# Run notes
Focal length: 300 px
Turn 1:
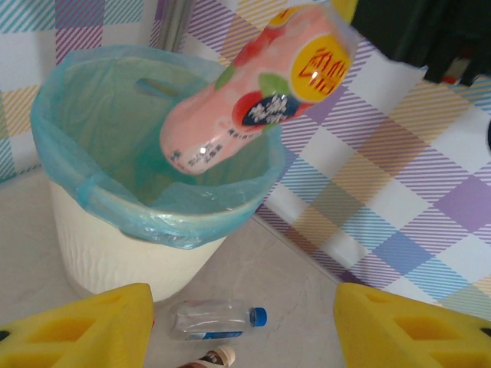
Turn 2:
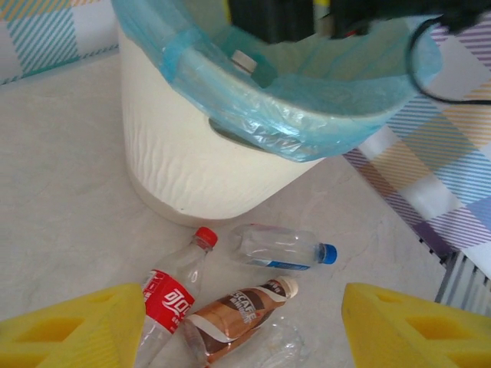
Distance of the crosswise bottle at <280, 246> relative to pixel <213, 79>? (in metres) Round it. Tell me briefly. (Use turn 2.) roughly 0.30 m
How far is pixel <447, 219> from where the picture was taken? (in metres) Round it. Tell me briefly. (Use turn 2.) 0.61 m from the camera.
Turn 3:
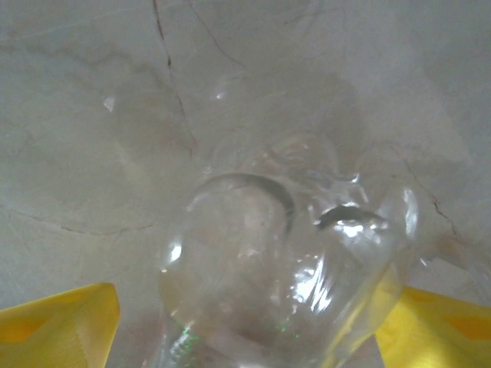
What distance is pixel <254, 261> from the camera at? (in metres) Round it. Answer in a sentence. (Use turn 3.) Its depth is about 0.11 m.
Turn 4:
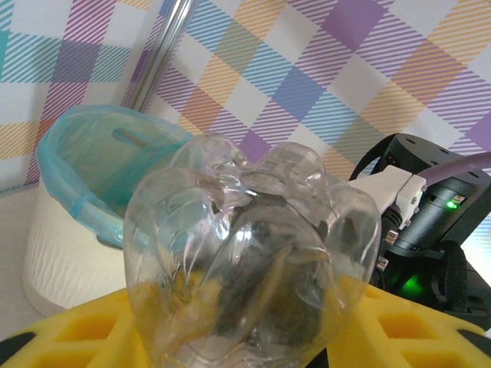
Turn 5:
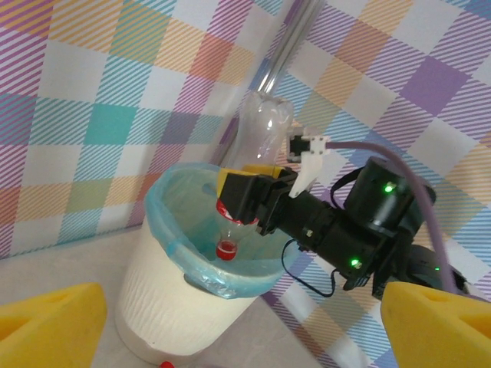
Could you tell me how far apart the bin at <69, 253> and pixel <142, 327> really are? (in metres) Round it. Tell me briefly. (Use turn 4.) Roughly 0.41 m in a straight line.
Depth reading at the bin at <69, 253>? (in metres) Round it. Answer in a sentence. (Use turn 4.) The camera is 0.41 m from the bin at <69, 253>.
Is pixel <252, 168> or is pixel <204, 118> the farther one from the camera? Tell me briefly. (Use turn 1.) Farther: pixel <252, 168>
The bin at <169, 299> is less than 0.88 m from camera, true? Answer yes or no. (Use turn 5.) Yes
